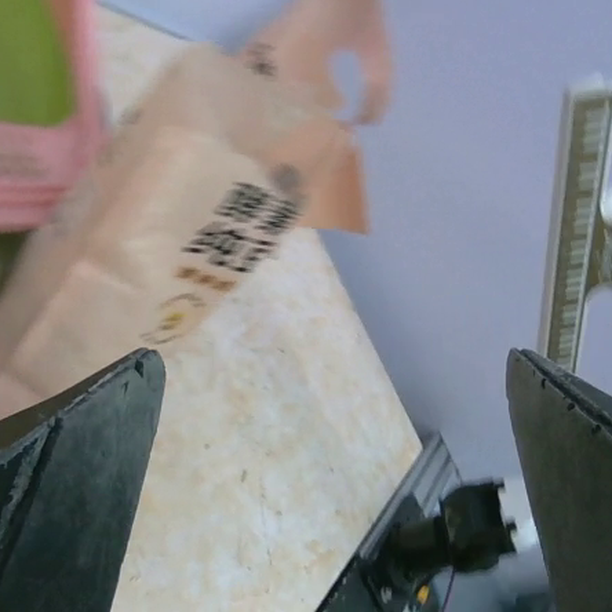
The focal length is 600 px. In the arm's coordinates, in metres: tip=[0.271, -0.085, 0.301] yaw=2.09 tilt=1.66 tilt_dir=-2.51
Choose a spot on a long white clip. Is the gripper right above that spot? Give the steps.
Long white clip: at (578, 228)
Where the gripper would land: left of the image
Error right in the image ≈ 0.086 m
Error up in the image ≈ 0.097 m
Image right, in the arm's axes = (cos(yaw), sin(yaw)) = (cos(2.09), sin(2.09)) = (-0.496, 0.868)
Image up, in the arm's axes = (-sin(yaw), cos(yaw)) = (-0.868, -0.496)
Move = error right * image right + error up * image up = 0.086 * (-0.496, 0.868) + 0.097 * (-0.868, -0.496) = (-0.127, 0.027) m
Target = tip + move = (0.271, -0.085) + (-0.127, 0.027) = (0.144, -0.058) m
Length of the move = sqrt((-0.127)^2 + 0.027^2) = 0.130 m
Lined up (within 0.02 m)? 0.130 >= 0.02, so no
